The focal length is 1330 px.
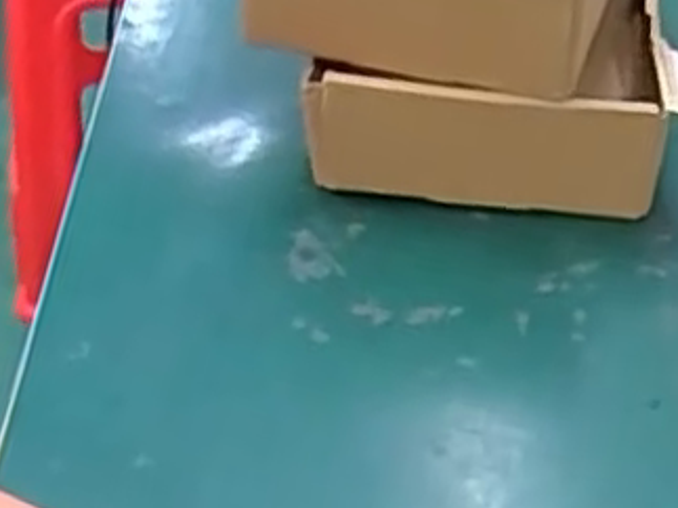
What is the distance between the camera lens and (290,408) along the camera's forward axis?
1.456ft

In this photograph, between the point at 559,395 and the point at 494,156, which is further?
the point at 494,156

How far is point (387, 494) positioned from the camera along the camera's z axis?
1.361ft

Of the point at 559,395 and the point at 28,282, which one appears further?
the point at 28,282

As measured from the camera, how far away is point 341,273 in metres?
0.500

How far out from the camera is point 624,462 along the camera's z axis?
1.376 ft

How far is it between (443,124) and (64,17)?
3.151ft

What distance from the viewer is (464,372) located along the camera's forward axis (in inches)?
18.11

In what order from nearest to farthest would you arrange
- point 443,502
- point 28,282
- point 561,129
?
point 443,502
point 561,129
point 28,282

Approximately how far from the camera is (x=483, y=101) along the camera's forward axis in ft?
1.618

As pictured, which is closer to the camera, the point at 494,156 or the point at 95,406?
the point at 95,406

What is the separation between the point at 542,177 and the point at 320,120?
0.089 m

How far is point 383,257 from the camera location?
1.660 ft

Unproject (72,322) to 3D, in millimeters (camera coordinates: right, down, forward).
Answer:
(-96, 25, 487)

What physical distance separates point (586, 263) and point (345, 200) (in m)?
0.101

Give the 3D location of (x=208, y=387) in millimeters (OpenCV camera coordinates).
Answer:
(-44, 45, 453)

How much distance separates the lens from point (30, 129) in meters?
1.502

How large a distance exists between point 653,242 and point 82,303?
0.718 ft

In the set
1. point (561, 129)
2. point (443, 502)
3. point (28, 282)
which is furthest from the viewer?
point (28, 282)

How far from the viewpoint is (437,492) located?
416 millimetres

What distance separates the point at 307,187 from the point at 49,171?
3.385 ft

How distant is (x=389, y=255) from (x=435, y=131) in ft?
0.166

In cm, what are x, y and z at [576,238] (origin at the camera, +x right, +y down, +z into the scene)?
(9.3, -0.6, 51.8)
